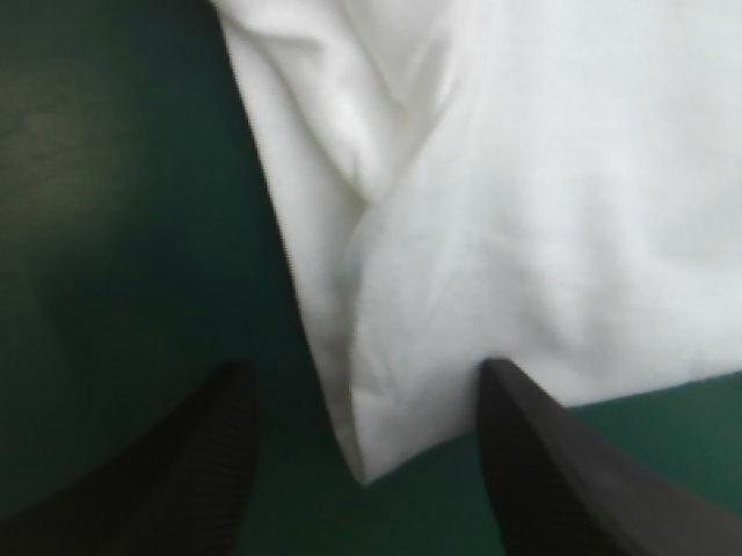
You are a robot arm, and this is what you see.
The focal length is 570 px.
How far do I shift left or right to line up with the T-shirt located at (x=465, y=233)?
1.5 centimeters right
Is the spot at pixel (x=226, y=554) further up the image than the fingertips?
no
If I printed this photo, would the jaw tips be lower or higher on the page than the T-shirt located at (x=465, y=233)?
lower
